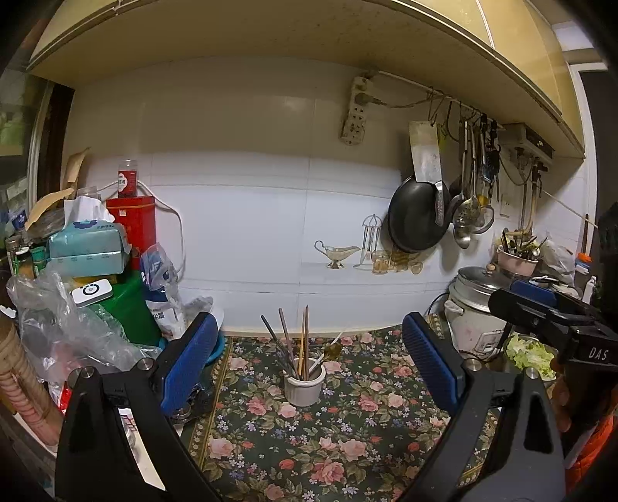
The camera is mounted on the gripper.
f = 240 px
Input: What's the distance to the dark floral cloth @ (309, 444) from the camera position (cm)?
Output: 35.9
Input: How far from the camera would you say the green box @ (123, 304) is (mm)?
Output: 370
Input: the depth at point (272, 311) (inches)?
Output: 27.1
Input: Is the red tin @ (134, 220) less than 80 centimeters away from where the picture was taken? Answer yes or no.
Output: Yes.
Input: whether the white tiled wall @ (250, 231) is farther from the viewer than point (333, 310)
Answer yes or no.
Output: No.
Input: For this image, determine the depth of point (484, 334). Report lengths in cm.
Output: 55.3
